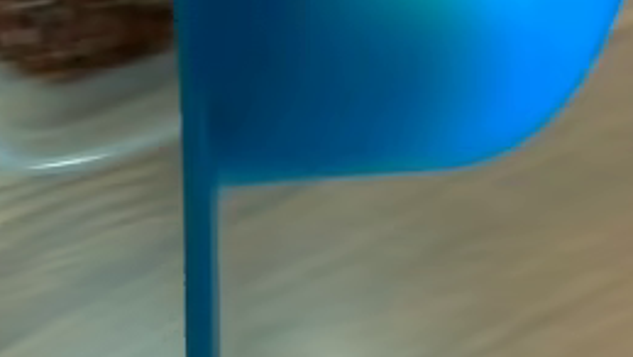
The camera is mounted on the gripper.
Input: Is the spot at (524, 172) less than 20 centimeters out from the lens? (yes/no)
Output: no
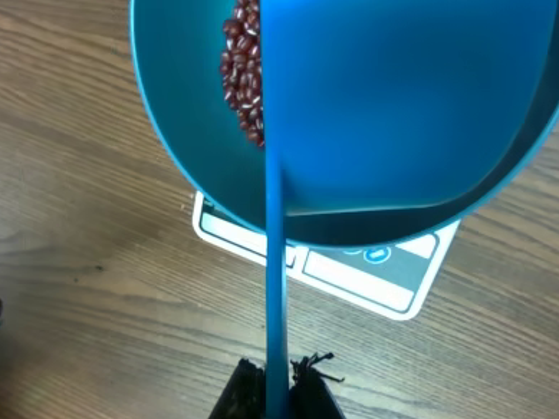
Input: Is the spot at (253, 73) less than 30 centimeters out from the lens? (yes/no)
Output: yes
